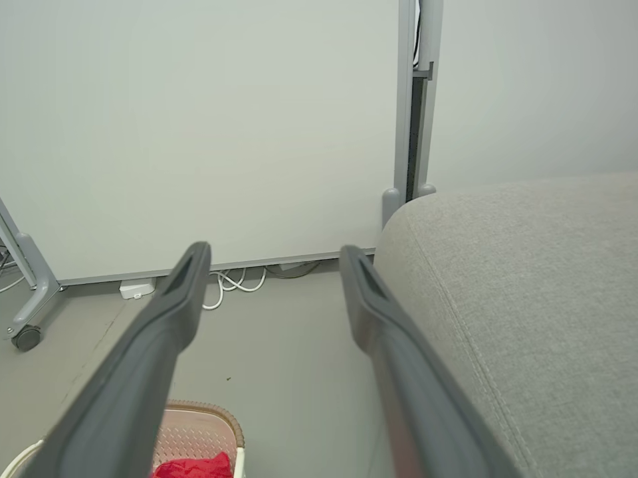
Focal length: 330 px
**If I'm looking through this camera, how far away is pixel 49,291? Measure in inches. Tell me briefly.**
The depth of pixel 49,291 is 31.9 inches.

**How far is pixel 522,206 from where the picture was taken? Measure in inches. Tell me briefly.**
Seen from the camera, pixel 522,206 lies at a depth of 16.4 inches.

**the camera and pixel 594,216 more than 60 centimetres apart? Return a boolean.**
false

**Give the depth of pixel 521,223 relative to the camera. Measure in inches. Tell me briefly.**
Relative to the camera, pixel 521,223 sits at a depth of 15.1 inches.

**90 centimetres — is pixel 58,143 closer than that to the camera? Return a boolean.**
true

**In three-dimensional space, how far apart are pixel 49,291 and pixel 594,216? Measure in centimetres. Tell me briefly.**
From pixel 49,291 to pixel 594,216 it is 114.8 centimetres.

